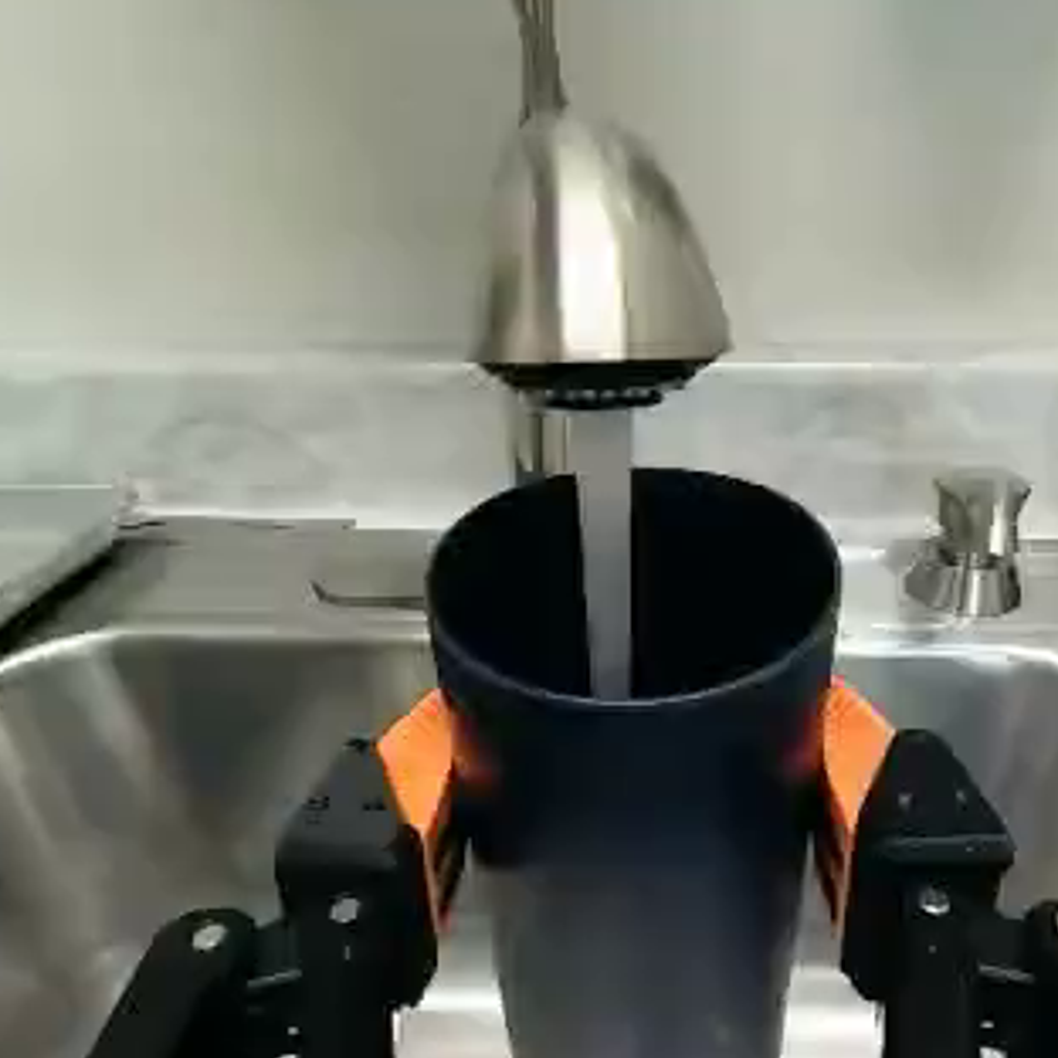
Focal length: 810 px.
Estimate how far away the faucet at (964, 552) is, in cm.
37.2
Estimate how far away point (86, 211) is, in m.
0.44
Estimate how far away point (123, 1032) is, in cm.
10.5
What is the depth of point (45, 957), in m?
0.37
